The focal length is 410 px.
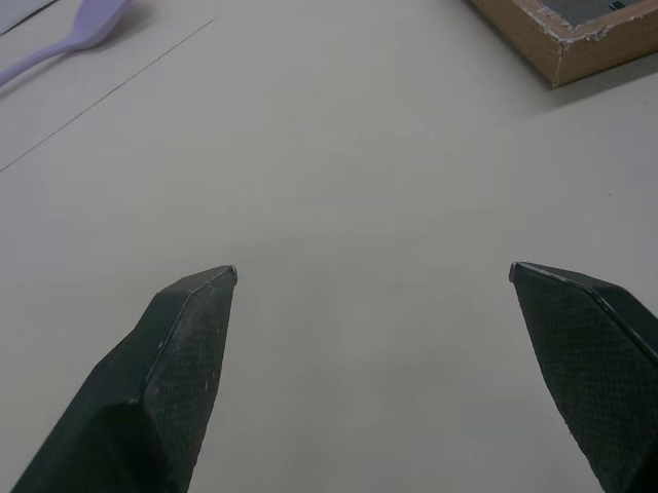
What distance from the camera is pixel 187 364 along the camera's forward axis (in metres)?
0.069

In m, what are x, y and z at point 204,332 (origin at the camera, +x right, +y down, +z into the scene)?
(-0.024, 0.016, 0.078)

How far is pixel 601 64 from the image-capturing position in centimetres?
17.1

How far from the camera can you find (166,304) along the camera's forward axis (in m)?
0.071

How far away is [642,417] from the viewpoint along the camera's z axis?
6.1 centimetres

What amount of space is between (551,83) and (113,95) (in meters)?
0.263

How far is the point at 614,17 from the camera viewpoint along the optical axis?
0.528ft

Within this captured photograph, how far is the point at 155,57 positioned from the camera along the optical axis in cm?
28.5

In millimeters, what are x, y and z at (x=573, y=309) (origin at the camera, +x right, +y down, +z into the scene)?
(47, 12, 77)

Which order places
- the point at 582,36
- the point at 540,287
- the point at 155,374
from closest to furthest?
the point at 155,374
the point at 540,287
the point at 582,36

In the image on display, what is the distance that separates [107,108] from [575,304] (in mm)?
287

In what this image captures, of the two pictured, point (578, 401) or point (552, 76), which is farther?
point (552, 76)

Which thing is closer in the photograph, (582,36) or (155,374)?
(155,374)

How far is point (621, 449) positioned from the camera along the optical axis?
6.4 cm

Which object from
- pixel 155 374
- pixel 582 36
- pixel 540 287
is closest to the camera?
pixel 155 374

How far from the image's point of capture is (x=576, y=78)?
0.174 meters

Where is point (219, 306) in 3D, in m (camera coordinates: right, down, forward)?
(-0.024, 0.013, 0.090)

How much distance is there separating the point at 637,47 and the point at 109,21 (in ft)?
1.092

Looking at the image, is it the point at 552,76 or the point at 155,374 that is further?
the point at 552,76

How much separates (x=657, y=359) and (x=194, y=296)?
0.251 ft

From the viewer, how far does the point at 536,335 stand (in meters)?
0.090
